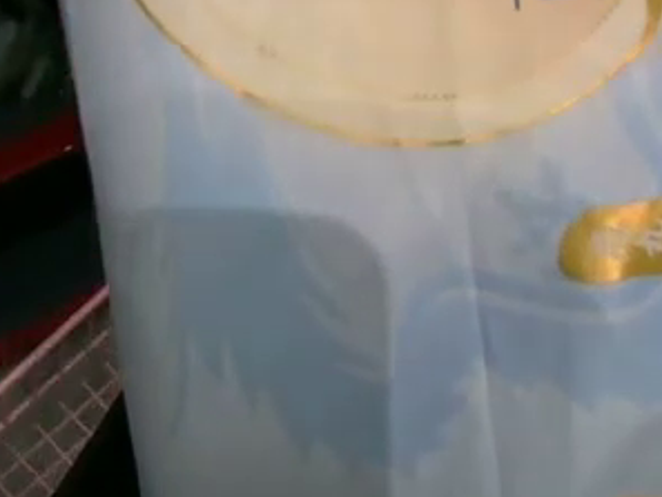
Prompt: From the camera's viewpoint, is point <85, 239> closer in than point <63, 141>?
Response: no

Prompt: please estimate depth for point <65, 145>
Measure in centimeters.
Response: 80.3

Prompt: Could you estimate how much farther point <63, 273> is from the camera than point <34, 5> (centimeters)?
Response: 33.1

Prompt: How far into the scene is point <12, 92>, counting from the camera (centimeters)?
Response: 75.8

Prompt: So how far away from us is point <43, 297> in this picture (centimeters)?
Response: 109.1

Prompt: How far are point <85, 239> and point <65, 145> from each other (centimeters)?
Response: 34.7

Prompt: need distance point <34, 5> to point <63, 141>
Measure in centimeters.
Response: 13.9

